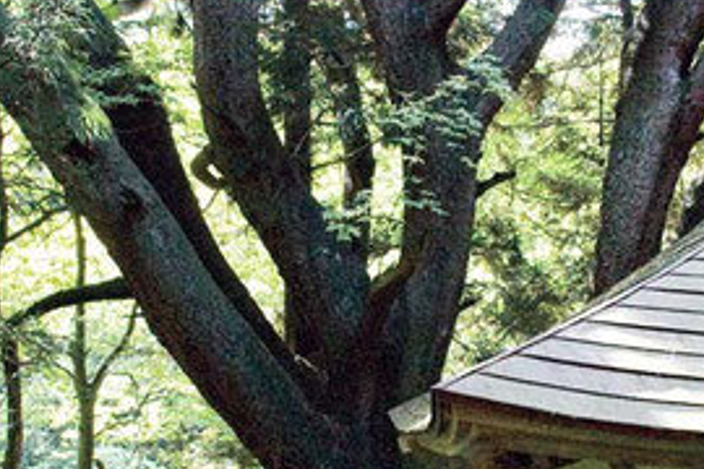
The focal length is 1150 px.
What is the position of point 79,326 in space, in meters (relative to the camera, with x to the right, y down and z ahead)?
(-2.79, 0.95, 11.83)

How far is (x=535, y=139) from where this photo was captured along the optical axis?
39.9 feet

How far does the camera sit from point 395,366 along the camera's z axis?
27.9ft

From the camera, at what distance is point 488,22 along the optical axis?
38.1 ft

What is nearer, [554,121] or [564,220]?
[554,121]

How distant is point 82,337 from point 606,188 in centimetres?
580

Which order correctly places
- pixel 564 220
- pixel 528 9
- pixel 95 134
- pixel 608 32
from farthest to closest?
pixel 564 220 → pixel 608 32 → pixel 528 9 → pixel 95 134

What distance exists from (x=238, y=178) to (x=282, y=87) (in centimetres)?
86

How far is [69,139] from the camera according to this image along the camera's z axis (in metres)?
7.10

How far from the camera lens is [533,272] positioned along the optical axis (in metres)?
11.3

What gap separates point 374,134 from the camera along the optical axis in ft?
24.2

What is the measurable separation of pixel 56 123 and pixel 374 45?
140 inches

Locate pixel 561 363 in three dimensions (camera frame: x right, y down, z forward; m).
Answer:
(0.78, 0.48, 4.23)

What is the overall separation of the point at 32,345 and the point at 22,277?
4314 millimetres

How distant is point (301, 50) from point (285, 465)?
3116 mm

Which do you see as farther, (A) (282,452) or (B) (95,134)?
(A) (282,452)

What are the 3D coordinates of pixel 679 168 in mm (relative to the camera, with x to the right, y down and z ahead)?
(2543, -513, 8931)

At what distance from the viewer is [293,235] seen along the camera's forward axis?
8.53 m

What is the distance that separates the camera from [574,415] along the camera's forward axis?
3841mm

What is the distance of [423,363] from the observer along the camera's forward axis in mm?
8646

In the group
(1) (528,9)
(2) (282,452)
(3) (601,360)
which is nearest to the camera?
(3) (601,360)

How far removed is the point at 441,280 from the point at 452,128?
173 cm

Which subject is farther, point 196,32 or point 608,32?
point 608,32
